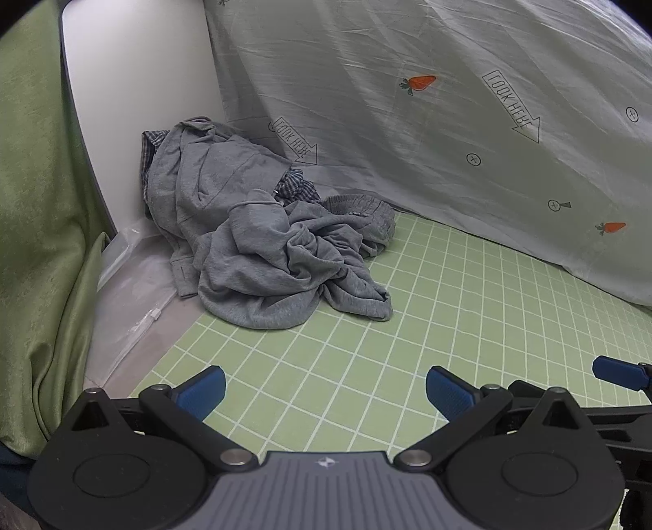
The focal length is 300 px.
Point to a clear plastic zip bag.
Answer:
(135, 294)

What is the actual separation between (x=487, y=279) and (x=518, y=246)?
0.163 meters

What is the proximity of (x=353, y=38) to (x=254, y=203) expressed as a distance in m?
0.393

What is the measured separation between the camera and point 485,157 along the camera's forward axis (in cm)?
48.1

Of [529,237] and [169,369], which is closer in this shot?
[169,369]

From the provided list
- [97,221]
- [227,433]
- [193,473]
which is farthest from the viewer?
[97,221]

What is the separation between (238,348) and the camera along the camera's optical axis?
1.183 ft

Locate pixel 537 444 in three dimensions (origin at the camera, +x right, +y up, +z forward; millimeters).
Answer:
(52, -36, 55)

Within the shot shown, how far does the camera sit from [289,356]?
1.167ft

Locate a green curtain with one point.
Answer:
(41, 204)

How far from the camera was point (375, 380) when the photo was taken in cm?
33.4

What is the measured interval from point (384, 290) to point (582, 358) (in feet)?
1.132

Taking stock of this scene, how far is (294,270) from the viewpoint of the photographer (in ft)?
1.309

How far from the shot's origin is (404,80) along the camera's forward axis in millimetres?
448

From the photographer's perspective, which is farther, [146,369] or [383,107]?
[383,107]

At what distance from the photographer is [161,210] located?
451 mm

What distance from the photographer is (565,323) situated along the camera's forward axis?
40.0 centimetres

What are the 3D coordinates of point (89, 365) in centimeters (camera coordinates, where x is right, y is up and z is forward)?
(-32.6, -9.2, 31.7)

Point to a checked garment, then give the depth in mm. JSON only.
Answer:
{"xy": [296, 188], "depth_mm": 506}

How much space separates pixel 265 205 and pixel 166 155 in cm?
25.4

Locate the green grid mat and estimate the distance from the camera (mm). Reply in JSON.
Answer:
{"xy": [408, 347], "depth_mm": 370}

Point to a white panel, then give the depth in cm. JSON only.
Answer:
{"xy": [143, 102], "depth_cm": 42.6}
